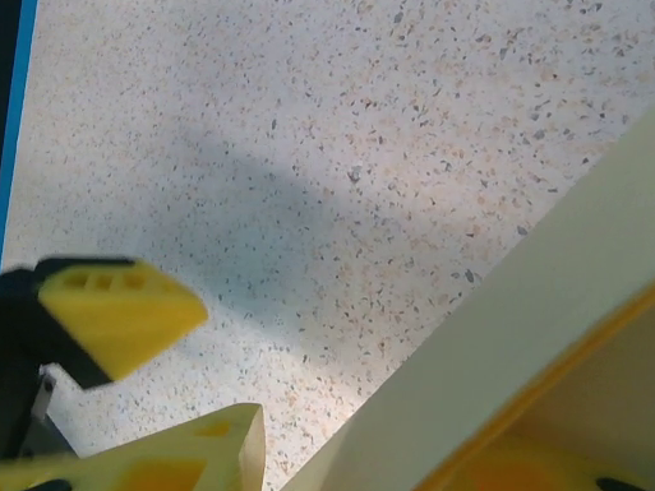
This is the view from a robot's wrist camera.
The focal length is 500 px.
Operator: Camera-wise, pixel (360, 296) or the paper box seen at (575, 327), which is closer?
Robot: the paper box seen at (575, 327)
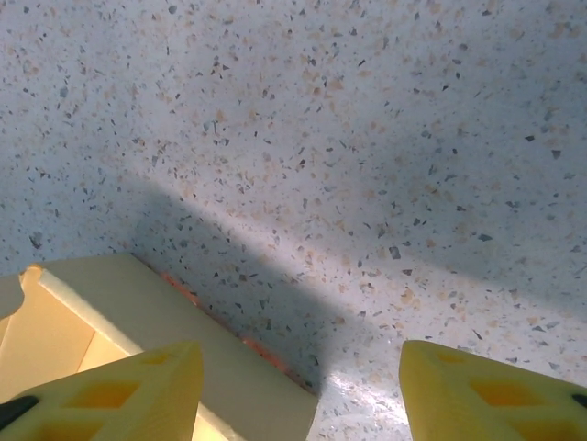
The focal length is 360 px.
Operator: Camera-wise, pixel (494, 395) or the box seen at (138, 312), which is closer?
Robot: pixel (494, 395)
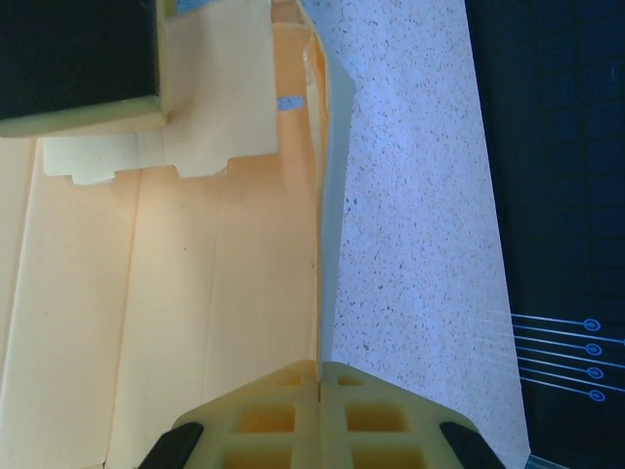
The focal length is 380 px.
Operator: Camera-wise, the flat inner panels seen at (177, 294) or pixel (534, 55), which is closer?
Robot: the flat inner panels seen at (177, 294)
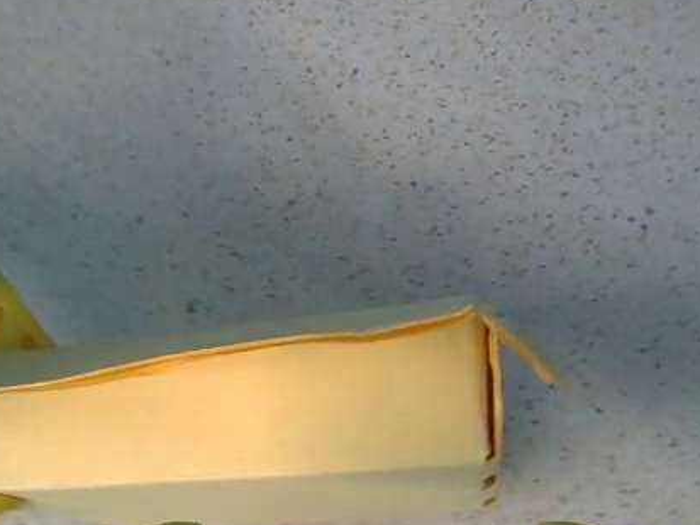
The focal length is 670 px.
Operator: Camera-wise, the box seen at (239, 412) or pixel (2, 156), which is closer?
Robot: the box seen at (239, 412)
